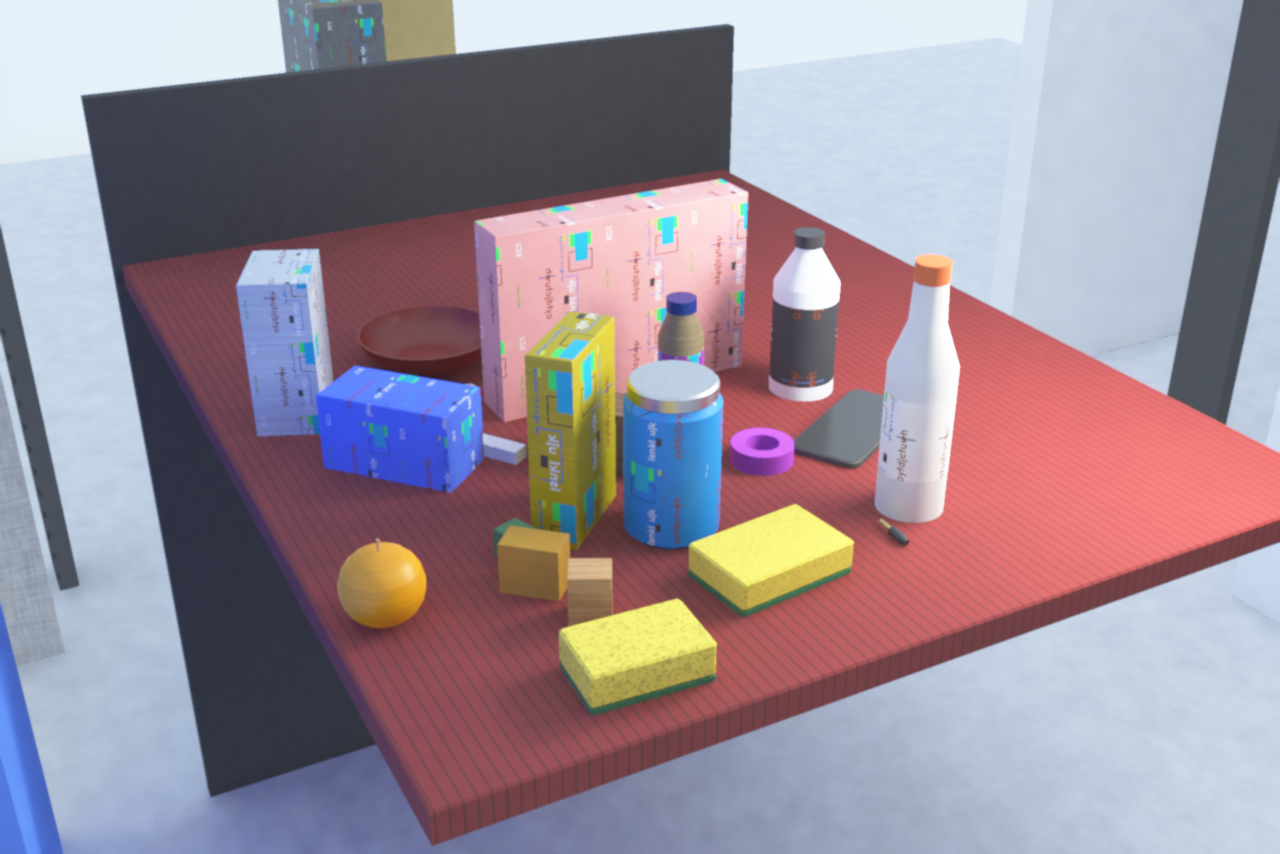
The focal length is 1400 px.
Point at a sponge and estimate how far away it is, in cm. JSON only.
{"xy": [636, 656], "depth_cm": 99.3}
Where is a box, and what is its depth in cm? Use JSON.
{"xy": [610, 278], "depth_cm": 138.3}
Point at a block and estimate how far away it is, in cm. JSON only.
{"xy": [533, 562], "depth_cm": 110.4}
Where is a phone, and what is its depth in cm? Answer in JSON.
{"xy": [845, 431], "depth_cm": 135.7}
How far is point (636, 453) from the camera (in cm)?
114.8
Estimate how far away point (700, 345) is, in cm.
135.3
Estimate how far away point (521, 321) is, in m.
1.353
